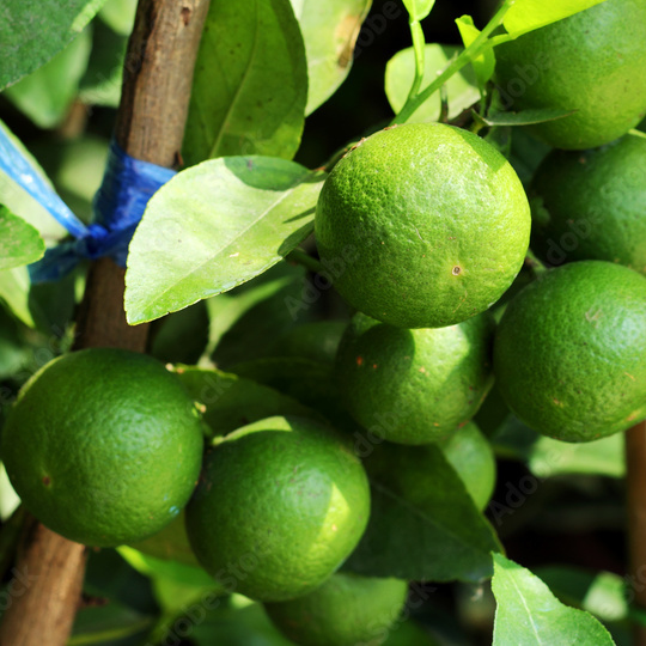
distance from camera to the unripe lemon at pixel [422, 226]? Roughly is fine.
=> 29 cm
Any idea how far the blue plastic ribbon at pixel [108, 197] is from the unripe lemon at pixel [422, 226]? Roughly is fine.
=> 9 cm
I'd like the distance from the camera to the blue plastic ribbon. Roughly is fine.
=> 34 cm
Tell me the distance from the viewpoint to the spot at [109, 372]. Roughly is fine.
=> 32 cm
I want to know how far the spot at [207, 110] is from the camera. Roughly is fine.
=> 35 cm
What distance separates the spot at [151, 494] from the camera? Roughly is fine.
=> 31 cm
